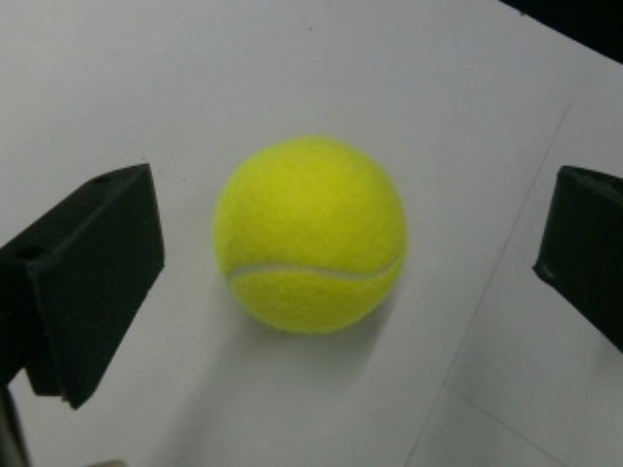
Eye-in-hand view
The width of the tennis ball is 0.060 meters.
